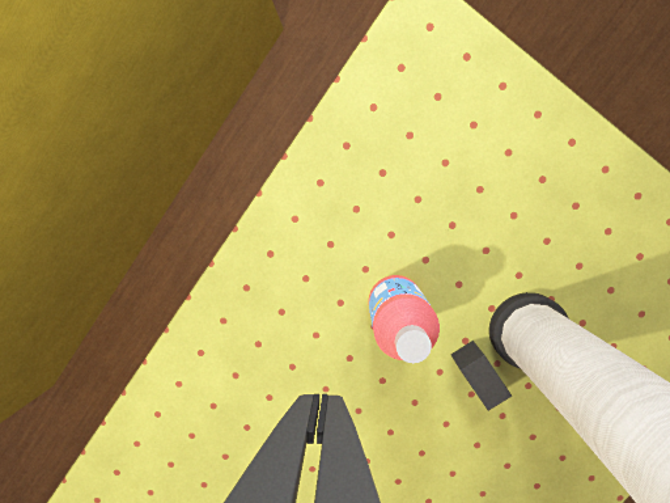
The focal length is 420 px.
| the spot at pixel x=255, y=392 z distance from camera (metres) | 0.52 |
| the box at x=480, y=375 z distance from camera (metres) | 0.46 |
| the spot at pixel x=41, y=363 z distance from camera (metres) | 1.15 |
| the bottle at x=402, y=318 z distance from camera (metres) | 0.38 |
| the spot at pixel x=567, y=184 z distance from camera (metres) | 0.47 |
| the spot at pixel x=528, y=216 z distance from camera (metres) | 0.48 |
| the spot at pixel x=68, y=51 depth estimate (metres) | 0.55 |
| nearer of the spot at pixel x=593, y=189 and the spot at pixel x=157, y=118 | spot at pixel x=593, y=189 |
